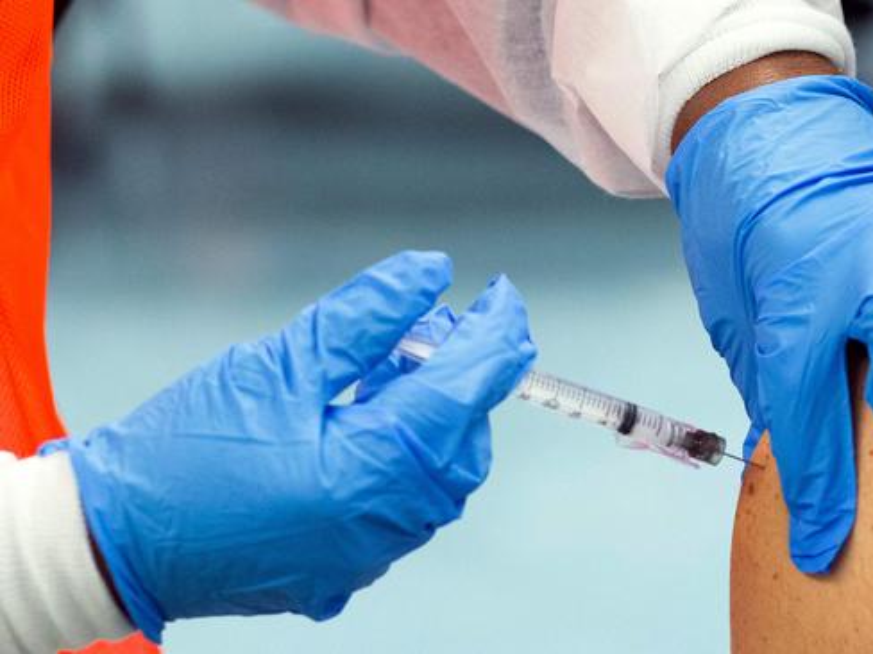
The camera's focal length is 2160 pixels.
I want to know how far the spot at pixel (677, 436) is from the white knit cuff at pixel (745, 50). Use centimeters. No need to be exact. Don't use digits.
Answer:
Eighteen centimetres
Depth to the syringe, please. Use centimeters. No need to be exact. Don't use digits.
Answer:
Seventy-six centimetres
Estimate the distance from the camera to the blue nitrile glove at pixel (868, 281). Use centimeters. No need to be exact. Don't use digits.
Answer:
Seventy-one centimetres
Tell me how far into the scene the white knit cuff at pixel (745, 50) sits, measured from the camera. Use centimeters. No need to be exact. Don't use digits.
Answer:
Eighty-six centimetres
